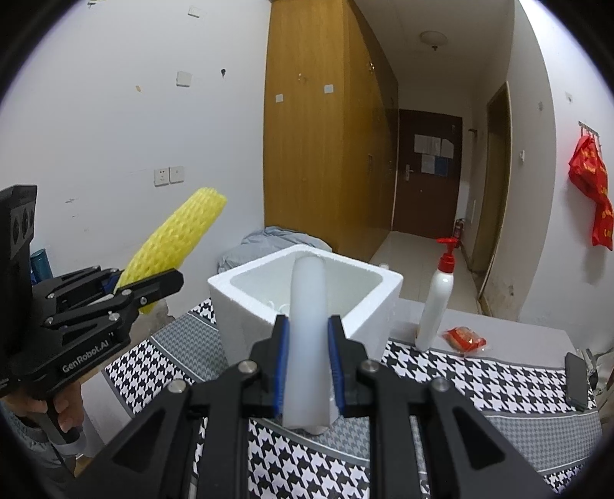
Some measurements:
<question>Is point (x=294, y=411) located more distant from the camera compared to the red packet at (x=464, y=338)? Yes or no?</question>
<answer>No.</answer>
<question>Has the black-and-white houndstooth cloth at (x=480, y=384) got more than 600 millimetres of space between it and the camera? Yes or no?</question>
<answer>No.</answer>
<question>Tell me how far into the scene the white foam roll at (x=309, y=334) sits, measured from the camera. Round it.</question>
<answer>11 centimetres.</answer>
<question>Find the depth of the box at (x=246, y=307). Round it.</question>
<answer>22 centimetres.</answer>
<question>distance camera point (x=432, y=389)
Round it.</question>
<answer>6 centimetres.</answer>
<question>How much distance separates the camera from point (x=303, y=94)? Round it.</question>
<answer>123 centimetres.</answer>
